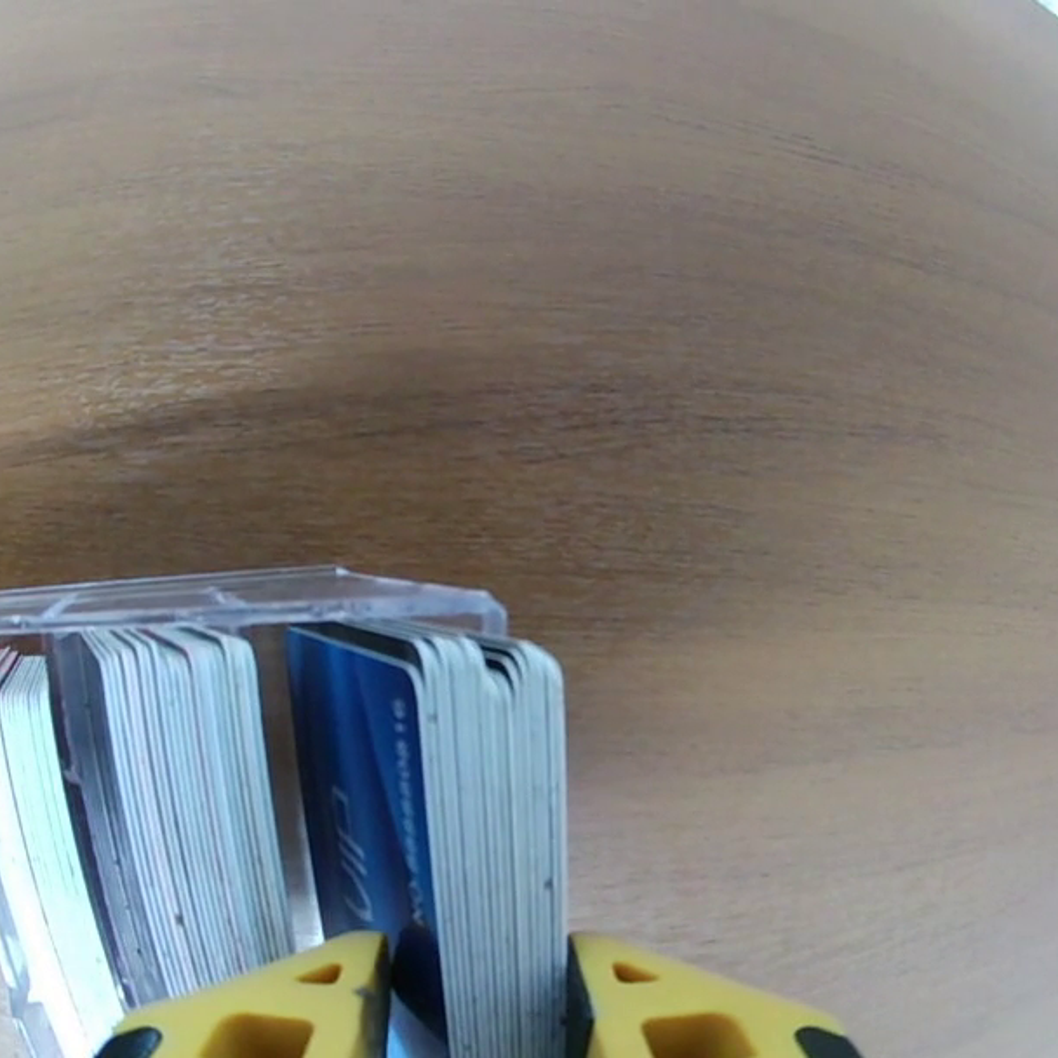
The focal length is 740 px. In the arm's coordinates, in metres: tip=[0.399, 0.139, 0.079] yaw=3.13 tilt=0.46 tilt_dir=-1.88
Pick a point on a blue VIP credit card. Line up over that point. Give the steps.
Blue VIP credit card: at (355, 677)
Spot straight below the gripper: (518, 936)
Error right in the picture ≈ -0.019 m
Error up in the picture ≈ 0.037 m
Picture right, in the arm's axes = (cos(yaw), sin(yaw)) = (cos(3.13), sin(3.13)) = (-1.000, 0.012)
Picture up, in the arm's axes = (-sin(yaw), cos(yaw)) = (-0.012, -1.000)
Move = error right * picture right + error up * picture up = -0.019 * (-1.000, 0.012) + 0.037 * (-0.012, -1.000) = (0.019, -0.037) m
Goal = tip + move = (0.399, 0.139) + (0.019, -0.037) = (0.418, 0.102) m
Length of the move = sqrt(0.019^2 + (-0.037)^2) = 0.042 m
Lined up before moving (within 0.02 m)? 0.042 >= 0.02, so no
